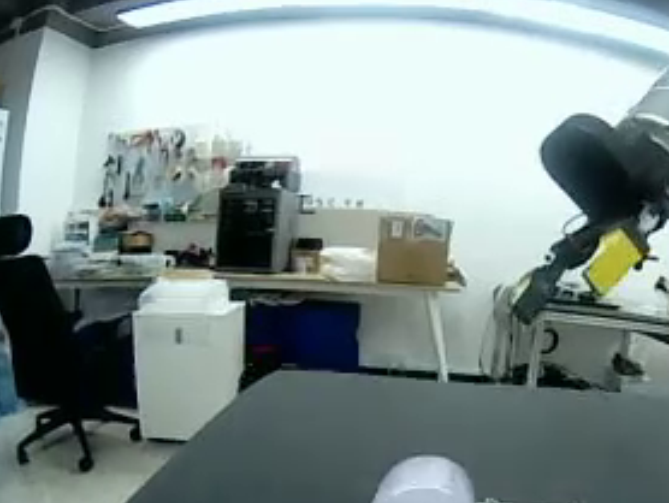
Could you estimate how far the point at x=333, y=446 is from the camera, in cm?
46cm.
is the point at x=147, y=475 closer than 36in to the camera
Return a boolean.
False
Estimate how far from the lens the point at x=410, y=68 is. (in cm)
314cm.
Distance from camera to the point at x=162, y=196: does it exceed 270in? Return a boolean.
False
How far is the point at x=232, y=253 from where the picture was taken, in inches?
111in.
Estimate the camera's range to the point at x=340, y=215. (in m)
3.07m.
